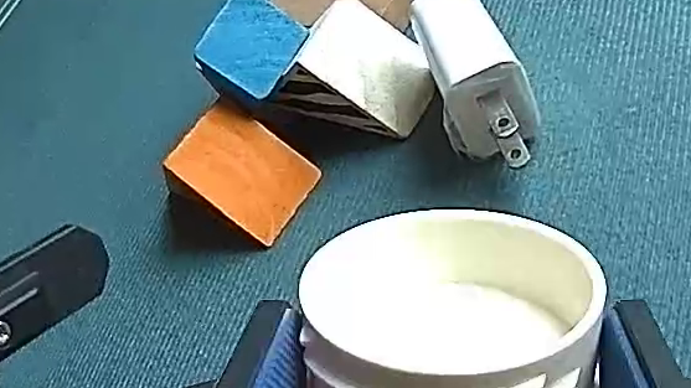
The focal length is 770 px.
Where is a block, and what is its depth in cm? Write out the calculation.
Position in the image: (230, 163)
Endpoints: (186, 134), (294, 212)
Size in pixels = sqrt((294 - 186)**2 + (212 - 134)**2) = 133 px
Physical size ~ 4.1 cm
Depth = focal length * physical size / size in pixels = 770 * 4.1 / 133 = 23.7 cm
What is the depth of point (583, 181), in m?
0.198
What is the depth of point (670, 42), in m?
0.217
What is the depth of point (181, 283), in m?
0.224
